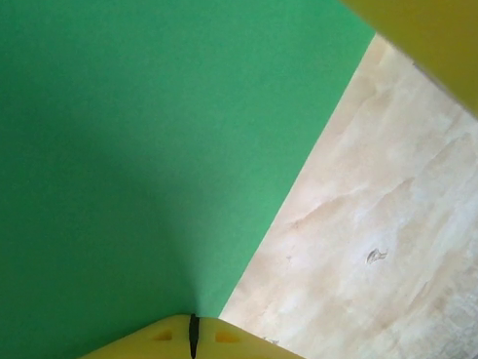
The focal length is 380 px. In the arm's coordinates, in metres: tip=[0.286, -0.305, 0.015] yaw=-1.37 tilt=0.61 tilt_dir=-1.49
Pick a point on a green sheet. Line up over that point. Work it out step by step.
Green sheet: at (104, 126)
Going straight down, the gripper lands at: (188, 331)
Gap right in the image ≈ -0.015 m
Gap up in the image ≈ 0.056 m
Image right, in the arm's axes = (cos(yaw), sin(yaw)) = (cos(-1.37), sin(-1.37)) = (0.199, -0.980)
Image up, in the arm's axes = (-sin(yaw), cos(yaw)) = (0.980, 0.199)
Move = gap right × image right + gap up × image up = -0.015 × (0.199, -0.980) + 0.056 × (0.980, 0.199) = (0.052, 0.026) m
New position = tip + move = (0.286, -0.305) + (0.052, 0.026) = (0.338, -0.279) m
Distance to move = √(0.052² + 0.026²) = 0.058 m
Lined up already (within 0.02 m)? 0.058 ≥ 0.02, so no
